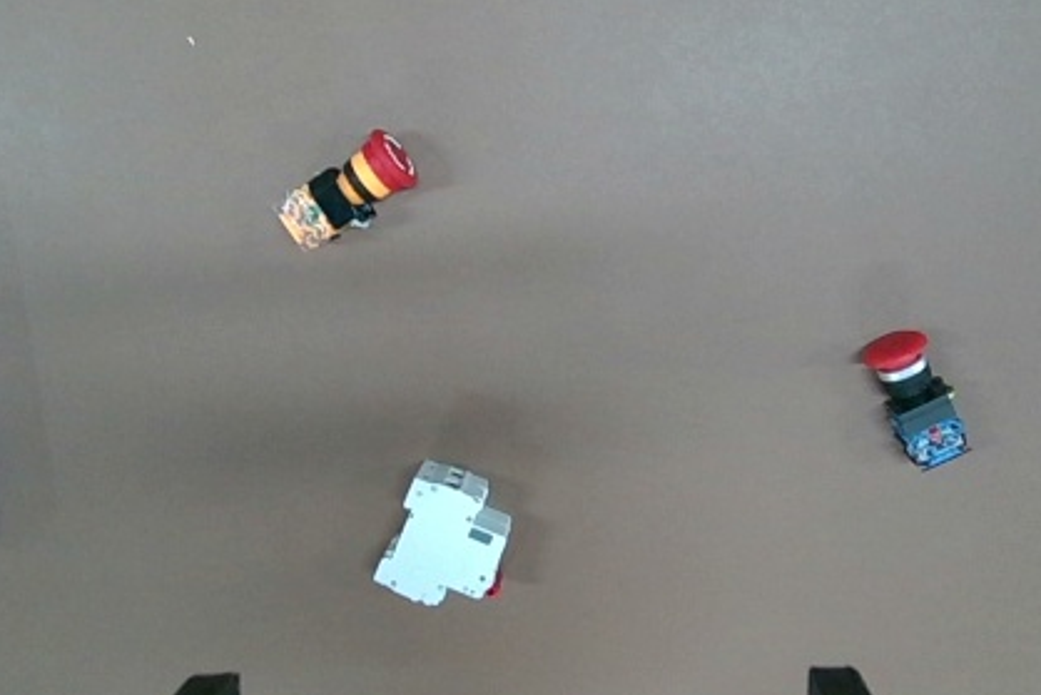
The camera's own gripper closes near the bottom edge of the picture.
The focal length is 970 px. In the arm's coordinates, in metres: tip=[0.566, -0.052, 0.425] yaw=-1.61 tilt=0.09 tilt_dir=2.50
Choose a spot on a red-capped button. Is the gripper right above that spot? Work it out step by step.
Red-capped button: pixel (900, 347)
Going straight down, the gripper lands at: (598, 304)
Error right in the image ≈ 0.174 m
Error up in the image ≈ -0.022 m
Image right, in the arm's axes = (cos(yaw), sin(yaw)) = (cos(-1.61), sin(-1.61)) = (-0.039, -0.999)
Image up, in the arm's axes = (-sin(yaw), cos(yaw)) = (0.999, -0.039)
Move = error right × image right + error up × image up = 0.174 × (-0.039, -0.999) + (-0.022) × (0.999, -0.039) = (-0.029, -0.173) m
New position = tip + move = (0.566, -0.052) + (-0.029, -0.173) = (0.537, -0.225) m
Distance to move = √((-0.029)² + (-0.173)²) = 0.175 m
Lined up (within 0.02 m)? 0.175 ≥ 0.02, so no
